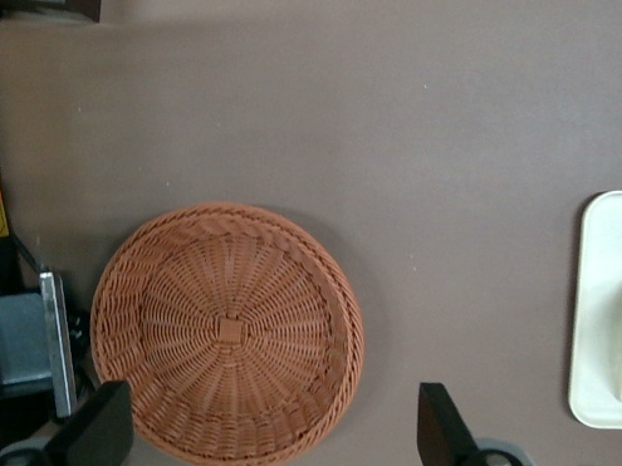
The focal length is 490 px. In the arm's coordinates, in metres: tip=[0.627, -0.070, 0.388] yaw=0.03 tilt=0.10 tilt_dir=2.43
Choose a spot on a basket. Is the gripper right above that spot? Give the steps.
Basket: at (226, 335)
Where the gripper would land: (326, 253)
Offset right in the image ≈ -0.115 m
Offset up in the image ≈ -0.100 m
Image right, in the arm's axes = (cos(yaw), sin(yaw)) = (cos(0.03), sin(0.03)) = (1.000, 0.030)
Image up, in the arm's axes = (-sin(yaw), cos(yaw)) = (-0.030, 1.000)
Move = offset right × image right + offset up × image up = -0.115 × (1.000, 0.030) + (-0.100) × (-0.030, 1.000) = (-0.112, -0.103) m
Goal = tip + move = (0.627, -0.070) + (-0.112, -0.103) = (0.515, -0.173) m
Length of the move = √((-0.112)² + (-0.103)²) = 0.152 m
Lined up (within 0.02 m)? 0.152 ≥ 0.02, so no
